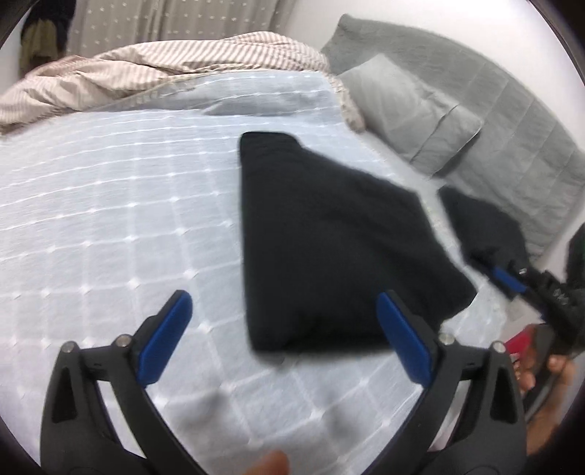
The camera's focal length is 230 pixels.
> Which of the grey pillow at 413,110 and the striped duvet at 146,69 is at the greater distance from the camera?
grey pillow
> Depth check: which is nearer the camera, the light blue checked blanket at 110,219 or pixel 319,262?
pixel 319,262
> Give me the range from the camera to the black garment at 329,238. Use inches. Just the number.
8.2
